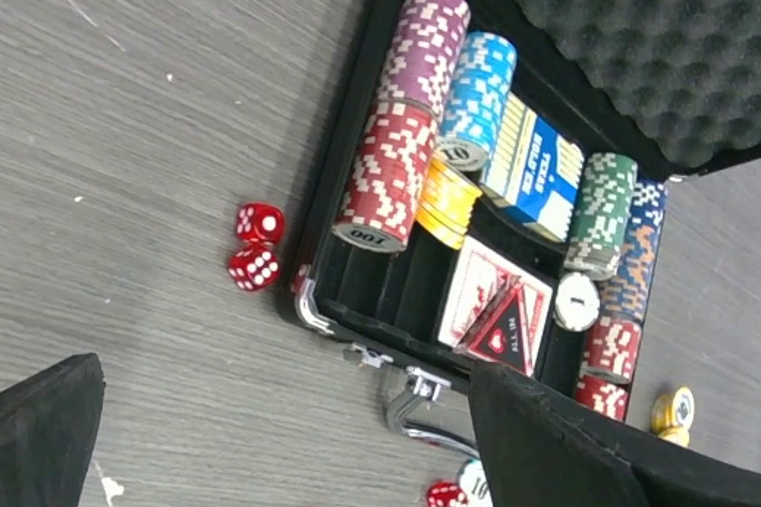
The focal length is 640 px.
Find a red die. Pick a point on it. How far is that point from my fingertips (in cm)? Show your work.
Where the fingertips would meet: pixel (281, 368), depth ≈ 14.9 cm
Red die: pixel (254, 263), depth ≈ 30.2 cm
Forward = object depth − fingertip depth = 30.2 − 14.9 = 15.3 cm
Right of the fingertips ≈ -1.6 cm
Down from the fingertips ≈ -3.1 cm
Total distance = √(forward² + right² + down²) = √(15.3² + (-1.6)² + (-3.1)²) = 15.7 cm
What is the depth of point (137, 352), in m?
0.288
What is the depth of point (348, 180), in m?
0.322
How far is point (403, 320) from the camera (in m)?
0.352
